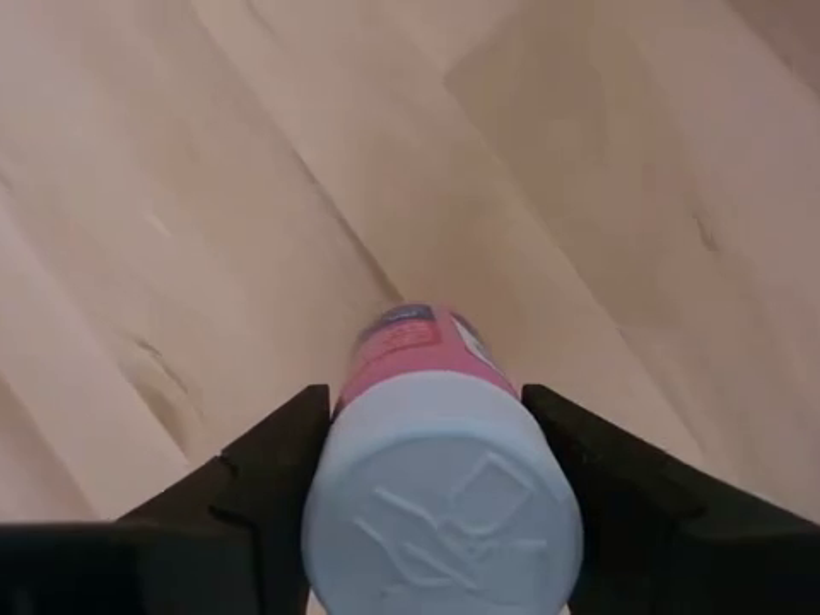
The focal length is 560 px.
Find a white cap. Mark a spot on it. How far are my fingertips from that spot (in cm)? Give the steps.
Where the fingertips would meet: pixel (432, 404), depth ≈ 10.9 cm
White cap: pixel (441, 520), depth ≈ 7.4 cm
Ahead = object depth - fingertip depth = 7.4 - 10.9 = -3.5 cm
Right of the fingertips ≈ -0.2 cm
Down from the fingertips ≈ 1.0 cm
Distance = √(ahead² + right² + down²) = √((-3.5)² + (-0.2)² + 1.0²) = 3.6 cm
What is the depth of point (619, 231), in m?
0.165
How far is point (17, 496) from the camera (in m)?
0.204
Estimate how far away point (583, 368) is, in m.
0.171
